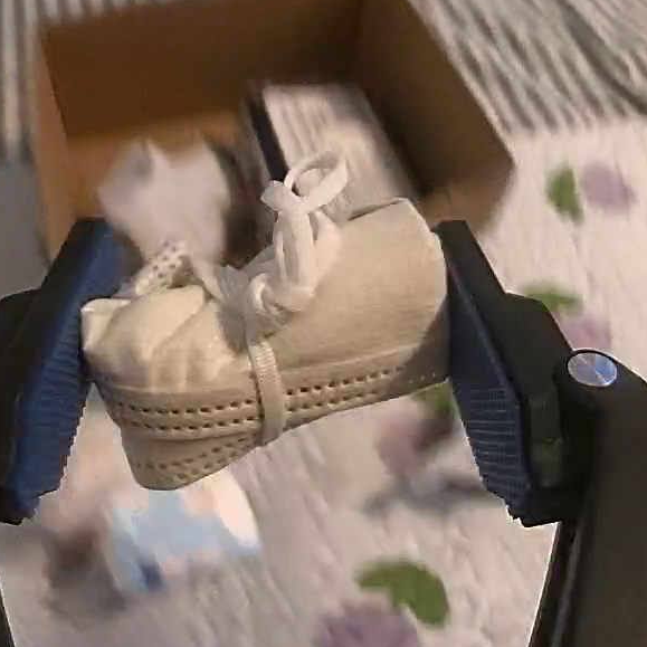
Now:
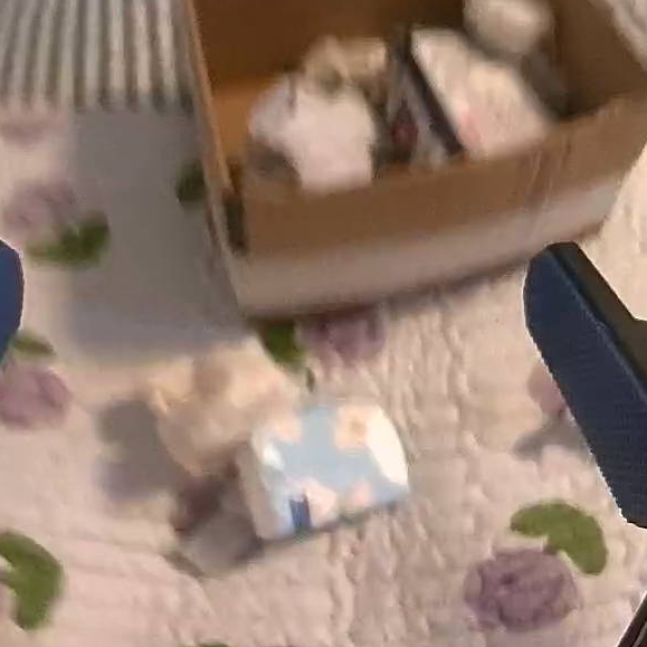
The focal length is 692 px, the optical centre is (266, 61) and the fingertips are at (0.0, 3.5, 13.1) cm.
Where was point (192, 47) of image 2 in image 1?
[48, 106]
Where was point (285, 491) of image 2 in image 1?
[136, 556]
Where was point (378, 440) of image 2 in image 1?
[226, 505]
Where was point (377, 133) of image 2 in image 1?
[229, 193]
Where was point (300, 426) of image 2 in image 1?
[149, 497]
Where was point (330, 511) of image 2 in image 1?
[181, 571]
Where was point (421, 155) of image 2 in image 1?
[269, 220]
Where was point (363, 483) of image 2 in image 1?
[213, 544]
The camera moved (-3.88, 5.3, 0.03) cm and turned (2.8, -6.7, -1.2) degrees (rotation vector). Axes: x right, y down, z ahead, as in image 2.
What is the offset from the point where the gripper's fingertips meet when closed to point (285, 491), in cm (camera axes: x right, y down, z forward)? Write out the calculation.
Same point in image 1: (136, 556)
Lens distortion: too large to triangulate
Estimated depth ≈ 21.9 cm
Right of the camera ≈ 0.7 cm
Down from the camera ≈ 15.8 cm
Offset = (right, down, depth) - fingertips = (0.7, 15.8, 21.9) - (0.0, 3.5, 13.1) = (0.7, 12.3, 8.8) cm
Between the fingers? no
